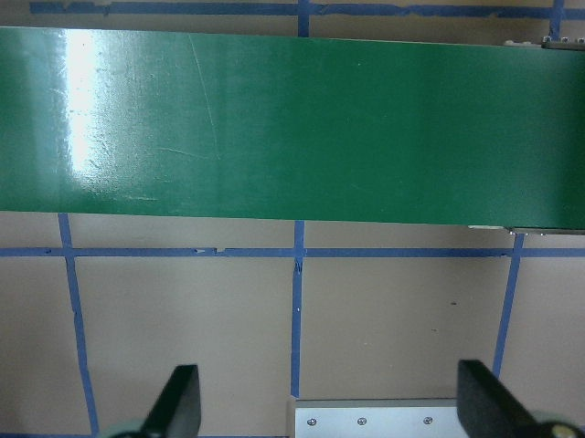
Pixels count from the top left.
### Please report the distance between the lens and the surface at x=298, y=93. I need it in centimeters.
The camera is 34.3 cm from the surface at x=298, y=93.

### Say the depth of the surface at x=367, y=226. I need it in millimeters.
It's about 449 mm away.

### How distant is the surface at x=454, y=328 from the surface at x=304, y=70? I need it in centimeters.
About 33.4 cm apart.

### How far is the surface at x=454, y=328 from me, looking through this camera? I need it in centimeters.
Maybe 48.6 cm.

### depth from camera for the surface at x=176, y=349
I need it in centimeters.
48.8 cm.

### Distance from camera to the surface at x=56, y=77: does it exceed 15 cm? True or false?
true

